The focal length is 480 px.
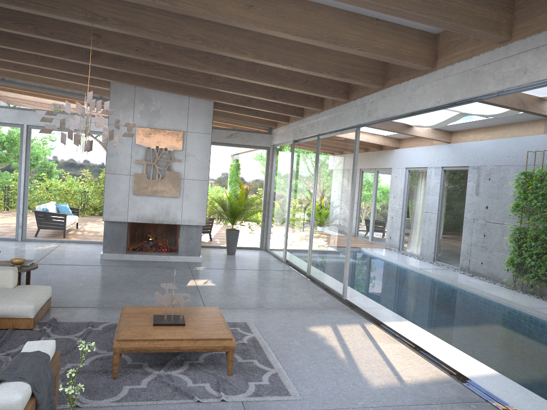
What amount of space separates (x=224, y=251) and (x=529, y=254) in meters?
6.62

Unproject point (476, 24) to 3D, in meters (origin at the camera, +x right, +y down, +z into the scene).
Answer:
(1.69, -1.50, 4.01)

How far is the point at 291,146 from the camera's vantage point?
423 inches

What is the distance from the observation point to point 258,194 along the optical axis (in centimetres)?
1249

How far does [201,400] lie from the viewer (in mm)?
3811

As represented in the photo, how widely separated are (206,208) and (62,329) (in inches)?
199

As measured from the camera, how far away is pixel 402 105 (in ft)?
19.4

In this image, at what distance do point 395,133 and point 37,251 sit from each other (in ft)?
32.0

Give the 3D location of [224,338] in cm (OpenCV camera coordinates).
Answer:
(-44, 120, 432)

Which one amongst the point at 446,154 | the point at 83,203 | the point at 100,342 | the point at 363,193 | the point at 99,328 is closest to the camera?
the point at 100,342

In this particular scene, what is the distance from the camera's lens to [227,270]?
9.38 metres

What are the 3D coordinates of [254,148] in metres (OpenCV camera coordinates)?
(-0.49, -1.45, 12.35)

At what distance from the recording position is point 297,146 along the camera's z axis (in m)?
10.7

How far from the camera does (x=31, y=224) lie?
1123 centimetres

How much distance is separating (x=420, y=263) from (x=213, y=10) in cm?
922

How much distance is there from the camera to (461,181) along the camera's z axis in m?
11.7

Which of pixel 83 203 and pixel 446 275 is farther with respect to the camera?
pixel 83 203

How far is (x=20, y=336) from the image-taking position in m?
4.96

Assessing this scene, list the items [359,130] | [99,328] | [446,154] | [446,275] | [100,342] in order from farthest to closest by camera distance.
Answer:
1. [446,154]
2. [446,275]
3. [359,130]
4. [99,328]
5. [100,342]

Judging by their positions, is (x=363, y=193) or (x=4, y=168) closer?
(x=4, y=168)

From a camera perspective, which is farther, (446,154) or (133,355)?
(446,154)

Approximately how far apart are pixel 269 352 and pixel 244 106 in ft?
18.8

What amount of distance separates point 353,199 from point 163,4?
422cm
